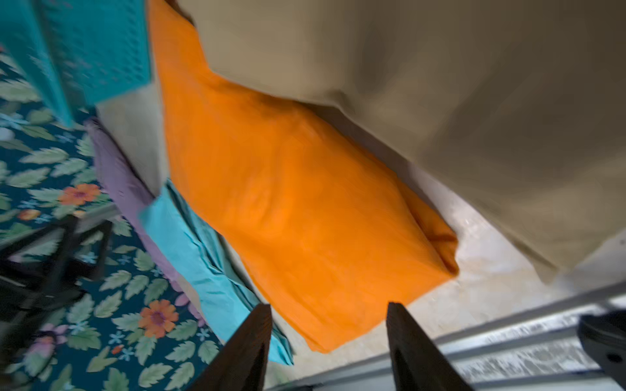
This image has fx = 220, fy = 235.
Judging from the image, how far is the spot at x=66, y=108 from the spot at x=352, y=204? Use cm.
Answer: It's about 34.0cm.
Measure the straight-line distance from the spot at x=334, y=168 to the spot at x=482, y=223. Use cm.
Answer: approx 10.2cm
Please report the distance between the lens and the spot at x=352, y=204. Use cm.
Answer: It's about 15.6cm away.
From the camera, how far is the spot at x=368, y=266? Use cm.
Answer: 17.0cm from the camera.
